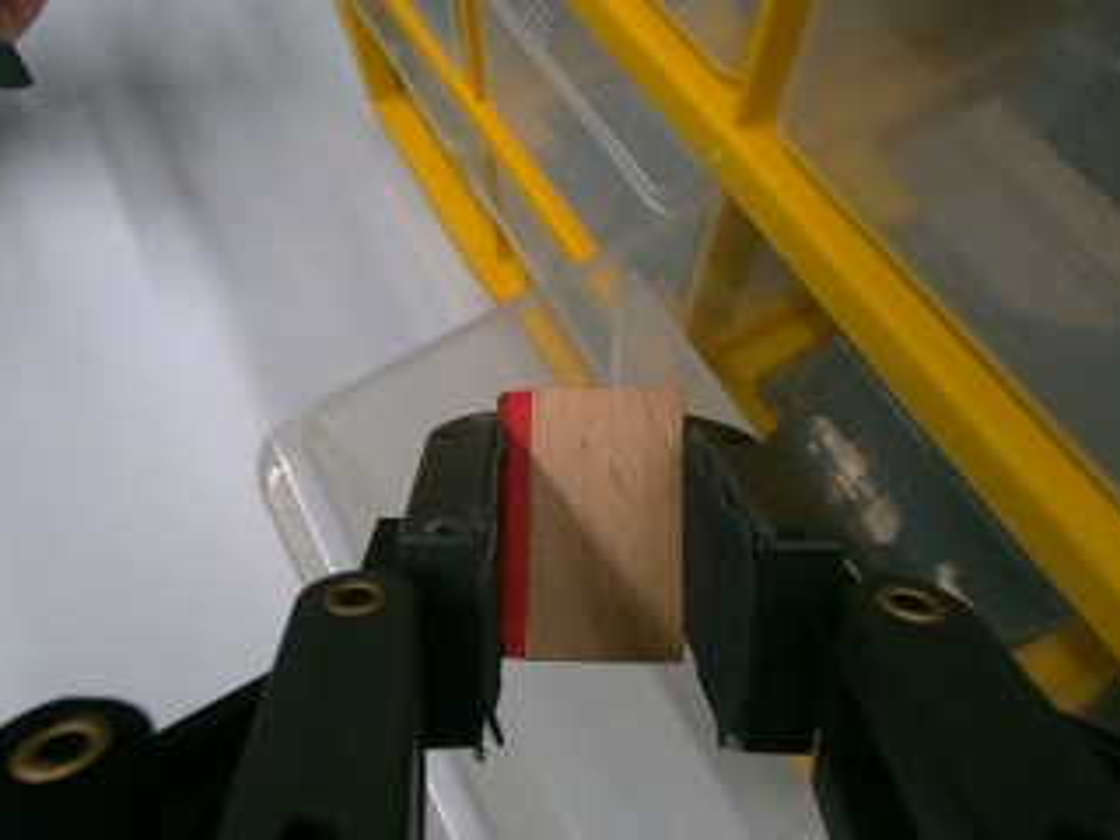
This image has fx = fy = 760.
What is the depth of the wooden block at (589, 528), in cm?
7.9
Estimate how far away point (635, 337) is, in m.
0.15
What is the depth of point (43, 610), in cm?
33.0
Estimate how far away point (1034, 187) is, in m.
0.09
